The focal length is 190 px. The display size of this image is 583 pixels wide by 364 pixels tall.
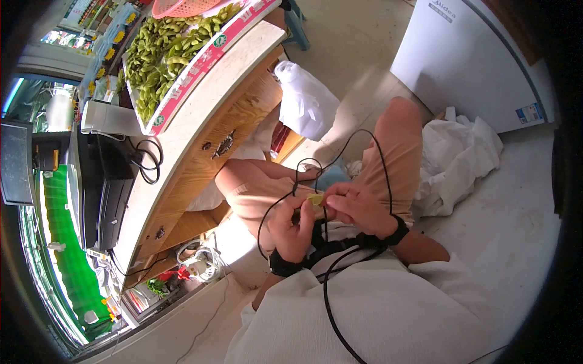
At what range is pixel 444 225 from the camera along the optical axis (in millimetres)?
468

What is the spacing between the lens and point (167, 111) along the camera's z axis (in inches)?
12.35

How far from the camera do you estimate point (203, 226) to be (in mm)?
1049

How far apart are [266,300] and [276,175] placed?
407 mm

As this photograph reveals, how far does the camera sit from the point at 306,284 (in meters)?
0.285

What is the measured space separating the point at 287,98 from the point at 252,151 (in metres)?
0.583

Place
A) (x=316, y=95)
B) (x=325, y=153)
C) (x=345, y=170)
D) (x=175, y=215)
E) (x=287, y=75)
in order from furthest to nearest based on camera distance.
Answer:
(x=325, y=153) → (x=345, y=170) → (x=175, y=215) → (x=316, y=95) → (x=287, y=75)

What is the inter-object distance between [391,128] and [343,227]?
29.8cm

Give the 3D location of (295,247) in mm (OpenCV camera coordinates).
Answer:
(23, 123, 284)

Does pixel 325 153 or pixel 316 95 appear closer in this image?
pixel 316 95

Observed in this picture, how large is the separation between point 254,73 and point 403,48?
81.5 centimetres

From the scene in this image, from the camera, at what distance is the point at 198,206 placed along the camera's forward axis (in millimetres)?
974

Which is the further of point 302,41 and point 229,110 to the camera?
point 302,41

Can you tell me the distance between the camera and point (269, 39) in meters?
0.277

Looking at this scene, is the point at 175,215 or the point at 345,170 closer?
the point at 175,215

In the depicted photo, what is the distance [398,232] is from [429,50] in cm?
78.2

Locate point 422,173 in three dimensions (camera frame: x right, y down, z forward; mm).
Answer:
(524, 6, 551)

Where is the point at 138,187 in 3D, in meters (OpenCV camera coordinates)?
(-0.389, 0.044, 0.393)

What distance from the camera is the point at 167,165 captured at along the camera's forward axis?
35.5 centimetres

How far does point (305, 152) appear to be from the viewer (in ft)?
3.559

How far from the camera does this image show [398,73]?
82.2 cm

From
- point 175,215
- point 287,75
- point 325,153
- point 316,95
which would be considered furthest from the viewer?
point 325,153

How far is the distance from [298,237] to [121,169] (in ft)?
1.639
